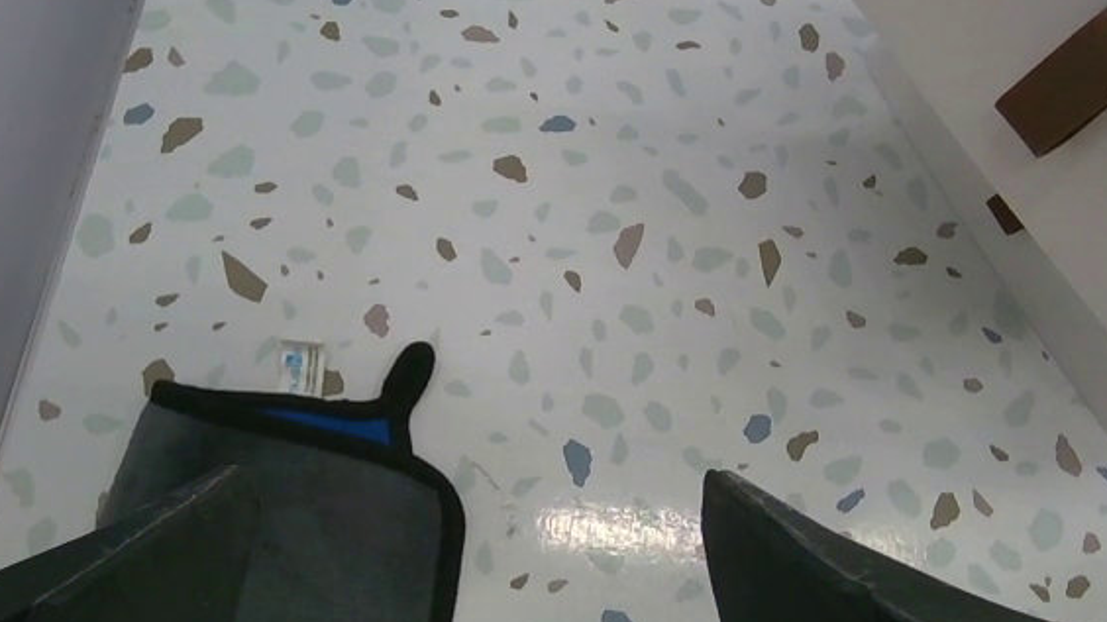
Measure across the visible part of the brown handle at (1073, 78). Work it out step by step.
Actual span ≈ 2.0 cm
Opposite edges: (1052, 53), (1100, 112)
Span in the image = sqrt((1100 - 1052)^2 + (112 - 53)^2) = 76 px
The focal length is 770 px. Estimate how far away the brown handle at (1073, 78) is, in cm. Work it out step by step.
Depth = focal length * actual span / span in the image = 770 * 2.0 / 76 = 20.3 cm
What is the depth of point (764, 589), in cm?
11.2
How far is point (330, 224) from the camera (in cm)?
38.4
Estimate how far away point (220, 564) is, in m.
0.129
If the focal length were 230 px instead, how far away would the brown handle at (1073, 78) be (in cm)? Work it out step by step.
Depth = focal length * actual span / span in the image = 230 * 2.0 / 76 = 6.1 cm
